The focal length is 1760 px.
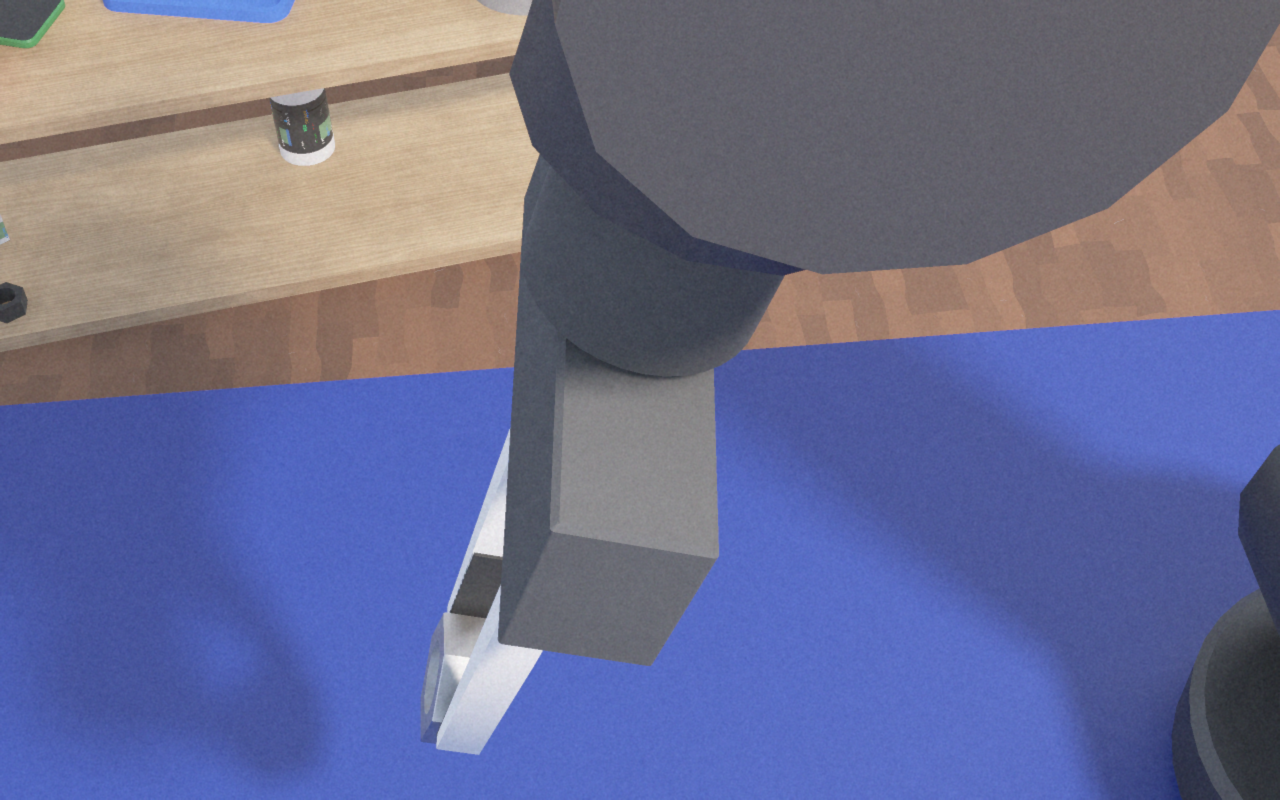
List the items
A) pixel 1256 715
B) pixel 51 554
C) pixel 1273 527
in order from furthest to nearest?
pixel 51 554 → pixel 1256 715 → pixel 1273 527

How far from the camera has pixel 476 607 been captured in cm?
49.9

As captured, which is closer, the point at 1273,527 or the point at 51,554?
the point at 1273,527

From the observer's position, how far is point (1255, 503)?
1.813 ft

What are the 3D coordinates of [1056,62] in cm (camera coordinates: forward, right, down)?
(24.6, 5.8, -4.7)

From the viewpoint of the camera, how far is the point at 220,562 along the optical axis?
2.182 feet

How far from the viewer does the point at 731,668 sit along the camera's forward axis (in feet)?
2.074

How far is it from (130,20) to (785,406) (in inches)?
39.03

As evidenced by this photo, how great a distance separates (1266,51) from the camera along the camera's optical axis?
6.104 ft

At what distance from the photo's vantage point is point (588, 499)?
1.076 ft

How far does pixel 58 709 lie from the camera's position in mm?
623

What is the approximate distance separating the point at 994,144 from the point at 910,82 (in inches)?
0.73

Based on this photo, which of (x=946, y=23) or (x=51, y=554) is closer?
(x=946, y=23)

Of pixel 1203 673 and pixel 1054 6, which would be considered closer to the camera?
pixel 1054 6

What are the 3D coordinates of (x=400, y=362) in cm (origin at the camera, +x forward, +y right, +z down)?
(157.5, -21.4, -3.4)

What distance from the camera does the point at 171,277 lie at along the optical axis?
5.336 ft

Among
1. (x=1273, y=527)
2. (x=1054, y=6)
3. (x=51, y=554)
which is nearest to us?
(x=1054, y=6)

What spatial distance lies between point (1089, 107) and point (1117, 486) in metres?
0.456

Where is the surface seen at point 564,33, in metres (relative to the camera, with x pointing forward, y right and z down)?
(0.234, -0.010, -0.049)

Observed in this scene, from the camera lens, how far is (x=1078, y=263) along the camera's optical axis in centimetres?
165.2

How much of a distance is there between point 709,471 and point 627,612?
0.107ft

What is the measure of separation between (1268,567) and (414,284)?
117.8cm

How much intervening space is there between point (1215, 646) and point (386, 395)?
334 millimetres
